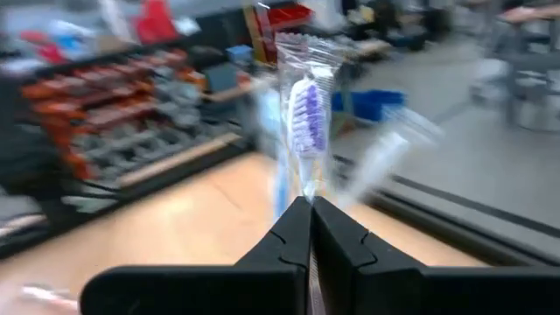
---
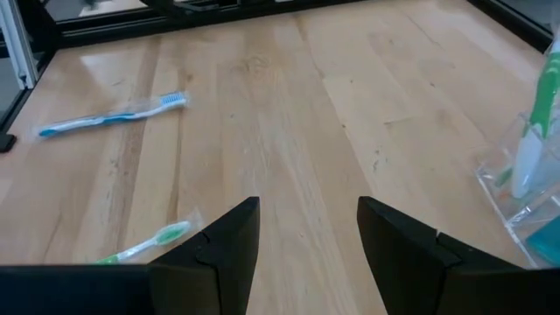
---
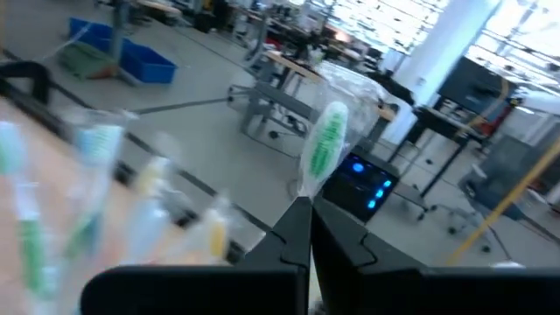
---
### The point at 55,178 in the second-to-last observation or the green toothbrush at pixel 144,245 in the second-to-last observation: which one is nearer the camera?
the green toothbrush at pixel 144,245 in the second-to-last observation

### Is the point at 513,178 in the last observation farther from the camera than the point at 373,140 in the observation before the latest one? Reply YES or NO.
YES

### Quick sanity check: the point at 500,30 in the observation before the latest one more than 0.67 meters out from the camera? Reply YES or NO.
NO

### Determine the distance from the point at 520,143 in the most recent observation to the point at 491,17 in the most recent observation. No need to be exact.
1.9 meters

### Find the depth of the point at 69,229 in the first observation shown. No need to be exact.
0.5 meters

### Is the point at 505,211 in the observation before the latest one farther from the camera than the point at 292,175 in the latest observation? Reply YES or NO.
NO

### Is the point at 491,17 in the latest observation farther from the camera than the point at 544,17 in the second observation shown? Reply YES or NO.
YES

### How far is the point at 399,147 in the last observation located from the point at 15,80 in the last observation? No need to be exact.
2.9 meters

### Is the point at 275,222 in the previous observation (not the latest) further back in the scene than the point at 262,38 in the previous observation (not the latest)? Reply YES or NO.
NO

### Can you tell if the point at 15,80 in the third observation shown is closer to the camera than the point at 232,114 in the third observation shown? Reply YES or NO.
YES

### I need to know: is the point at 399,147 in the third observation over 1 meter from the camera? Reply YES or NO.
YES

